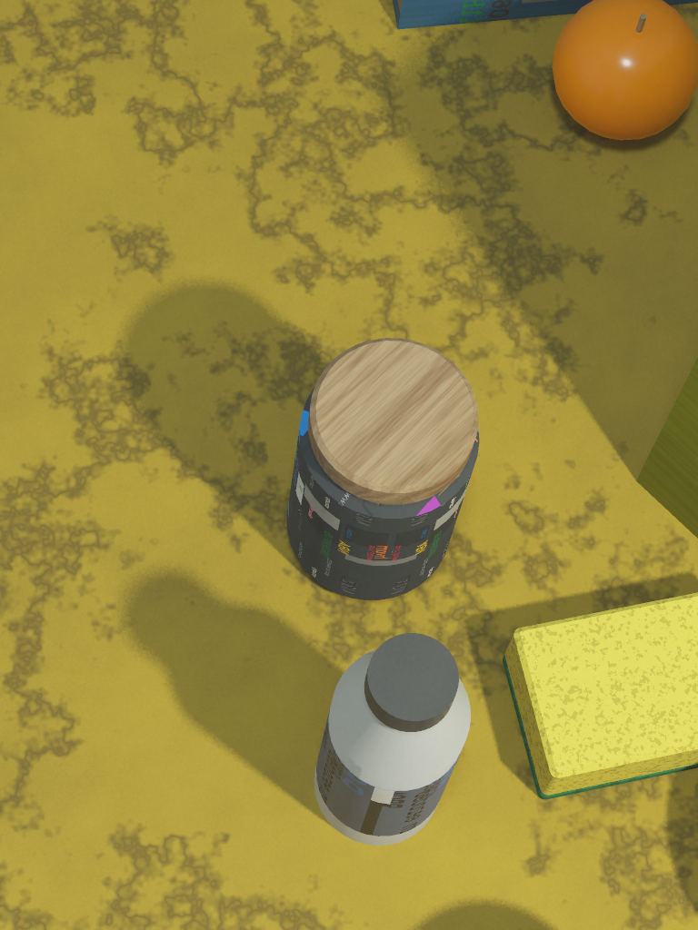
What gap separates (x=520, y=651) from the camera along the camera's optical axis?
91.3 centimetres

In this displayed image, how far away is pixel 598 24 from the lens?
996mm

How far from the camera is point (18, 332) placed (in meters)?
0.983

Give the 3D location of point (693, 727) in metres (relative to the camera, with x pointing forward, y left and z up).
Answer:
(0.906, -0.127, -0.097)

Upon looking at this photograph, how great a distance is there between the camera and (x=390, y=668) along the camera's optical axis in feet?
2.624

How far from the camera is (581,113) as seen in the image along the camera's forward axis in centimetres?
100.9

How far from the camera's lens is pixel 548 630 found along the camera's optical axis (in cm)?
91.6

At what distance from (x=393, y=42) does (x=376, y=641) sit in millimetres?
269

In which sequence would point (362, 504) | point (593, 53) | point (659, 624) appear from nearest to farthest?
point (362, 504) < point (659, 624) < point (593, 53)

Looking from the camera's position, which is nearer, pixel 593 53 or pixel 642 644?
pixel 642 644

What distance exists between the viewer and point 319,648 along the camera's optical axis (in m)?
0.943

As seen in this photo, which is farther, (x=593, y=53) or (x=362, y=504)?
(x=593, y=53)

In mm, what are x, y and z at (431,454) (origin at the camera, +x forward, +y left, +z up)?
(852, -29, 4)

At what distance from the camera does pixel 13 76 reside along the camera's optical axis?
1027 millimetres

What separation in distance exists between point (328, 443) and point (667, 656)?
0.162 m

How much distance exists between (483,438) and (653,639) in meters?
0.116

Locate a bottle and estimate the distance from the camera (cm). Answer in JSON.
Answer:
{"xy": [392, 740], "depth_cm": 81.4}

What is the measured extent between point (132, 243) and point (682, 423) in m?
0.242
